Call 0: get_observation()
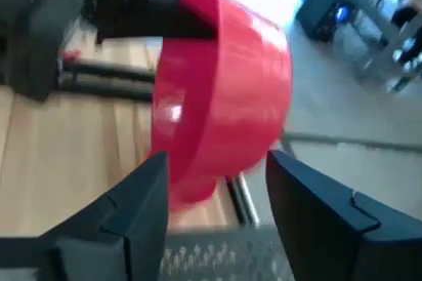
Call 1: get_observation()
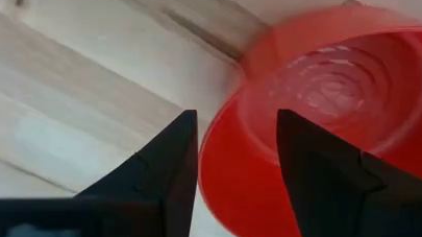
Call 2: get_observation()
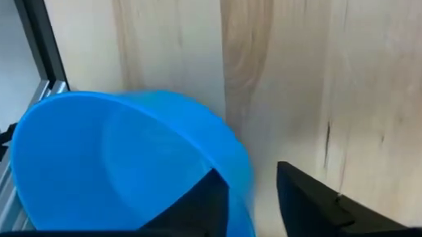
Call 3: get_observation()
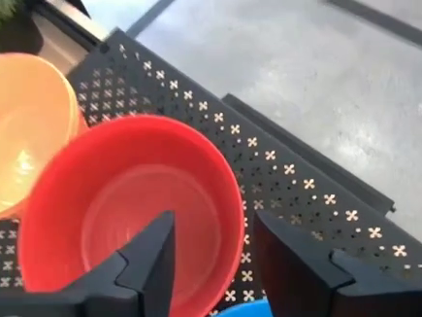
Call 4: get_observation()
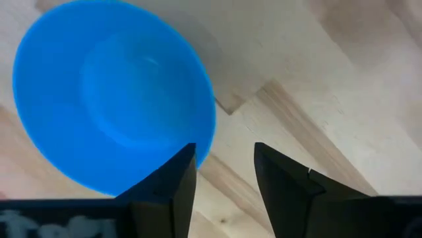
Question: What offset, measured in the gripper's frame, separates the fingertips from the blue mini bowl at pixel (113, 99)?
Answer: Left 88 mm, up 9 mm and forward 70 mm.

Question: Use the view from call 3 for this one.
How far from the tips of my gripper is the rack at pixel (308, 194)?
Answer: 118 mm.

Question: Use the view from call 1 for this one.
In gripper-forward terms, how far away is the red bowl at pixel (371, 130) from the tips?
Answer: 50 mm.

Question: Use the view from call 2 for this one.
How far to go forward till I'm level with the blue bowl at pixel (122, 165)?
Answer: 48 mm.

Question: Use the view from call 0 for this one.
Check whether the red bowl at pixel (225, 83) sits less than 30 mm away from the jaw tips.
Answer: No.

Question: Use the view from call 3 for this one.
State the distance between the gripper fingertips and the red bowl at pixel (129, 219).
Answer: 115 mm.

